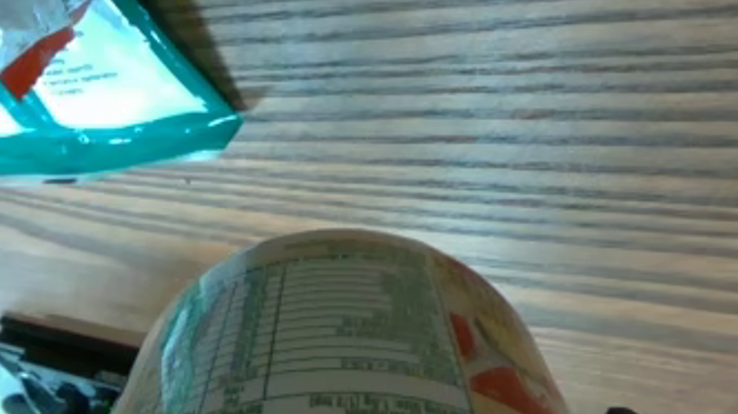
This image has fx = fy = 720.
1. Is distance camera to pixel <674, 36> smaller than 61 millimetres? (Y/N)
N
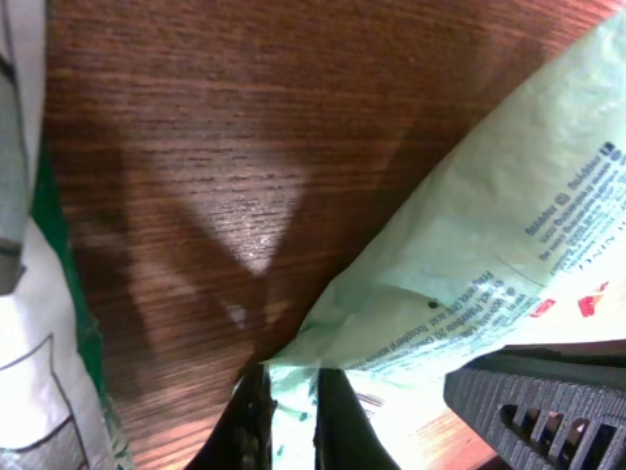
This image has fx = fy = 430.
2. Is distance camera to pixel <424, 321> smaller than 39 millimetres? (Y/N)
N
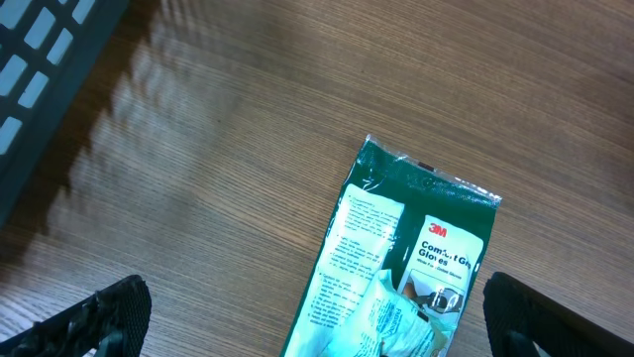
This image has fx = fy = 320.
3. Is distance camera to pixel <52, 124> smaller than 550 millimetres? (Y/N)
Y
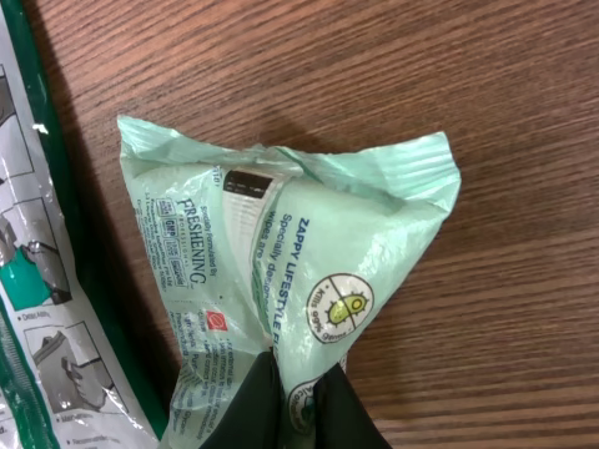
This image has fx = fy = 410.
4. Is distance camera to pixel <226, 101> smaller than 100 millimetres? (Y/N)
N
